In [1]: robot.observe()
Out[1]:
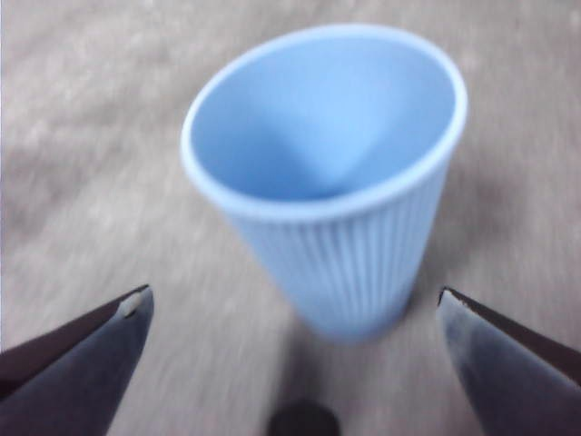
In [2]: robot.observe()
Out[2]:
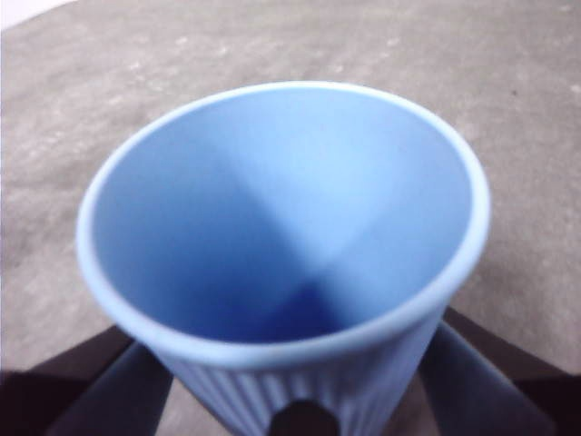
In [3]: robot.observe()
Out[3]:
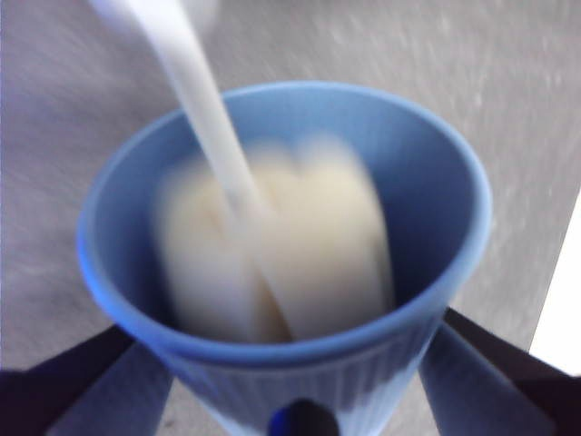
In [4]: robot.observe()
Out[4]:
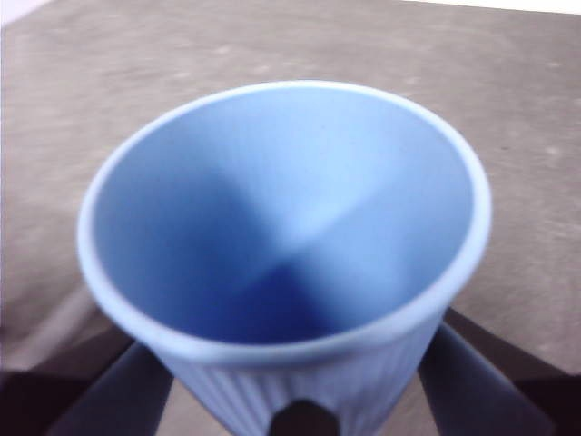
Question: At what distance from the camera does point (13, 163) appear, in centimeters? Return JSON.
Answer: {"result_cm": 42.6}

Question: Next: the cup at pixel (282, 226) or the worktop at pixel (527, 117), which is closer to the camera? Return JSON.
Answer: {"result": "cup"}

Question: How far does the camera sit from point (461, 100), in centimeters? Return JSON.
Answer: {"result_cm": 41.8}

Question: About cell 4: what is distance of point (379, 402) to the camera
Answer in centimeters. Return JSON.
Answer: {"result_cm": 8.1}

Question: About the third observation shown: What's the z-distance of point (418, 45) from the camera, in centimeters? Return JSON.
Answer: {"result_cm": 26.5}

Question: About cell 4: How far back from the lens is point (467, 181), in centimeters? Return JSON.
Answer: {"result_cm": 7.5}

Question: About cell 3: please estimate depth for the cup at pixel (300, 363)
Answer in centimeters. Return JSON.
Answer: {"result_cm": 6.5}

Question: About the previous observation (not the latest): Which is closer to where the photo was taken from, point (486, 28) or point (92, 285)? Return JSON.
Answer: {"result": "point (92, 285)"}

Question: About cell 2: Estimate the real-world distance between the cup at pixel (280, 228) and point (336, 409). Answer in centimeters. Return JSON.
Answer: {"result_cm": 6.6}

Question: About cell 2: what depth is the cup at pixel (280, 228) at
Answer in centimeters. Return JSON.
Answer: {"result_cm": 13.3}

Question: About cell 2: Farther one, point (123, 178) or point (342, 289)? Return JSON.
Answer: {"result": "point (342, 289)"}

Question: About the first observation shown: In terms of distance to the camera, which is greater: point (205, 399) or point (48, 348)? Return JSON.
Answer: {"result": "point (205, 399)"}

